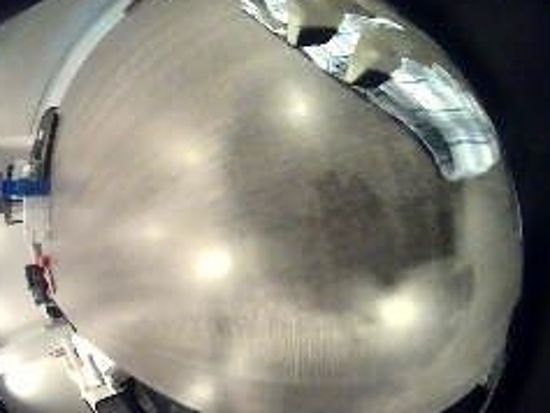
the depth at point [258, 360]? Use millimeters. Say it as you would aloud.
Answer: one hundred seventeen millimetres
How far does the camera sit from point [221, 251]? Use millimeters. Say it as you would aloud.
Answer: one hundred thirty-six millimetres
Could you estimate how far point [244, 114] is from the camera? Use millimeters. Say it as you would aloud.
Answer: one hundred forty-four millimetres
From point [63, 337], how far is point [121, 346]? Use millimeters. Say it as you would aloud.
Answer: three thousand six hundred ninety millimetres
Can you measure point [344, 175] to point [244, 114]? Use millimeters. Say it as you would aloud.
Answer: ninety millimetres
Could you estimate how far point [63, 337] is from the camera? Use millimeters. Say it as you would aloud.
Answer: eight hundred twenty-three millimetres
Point [59, 221] closer than 100 millimetres to the lens? Yes or no?
Answer: no
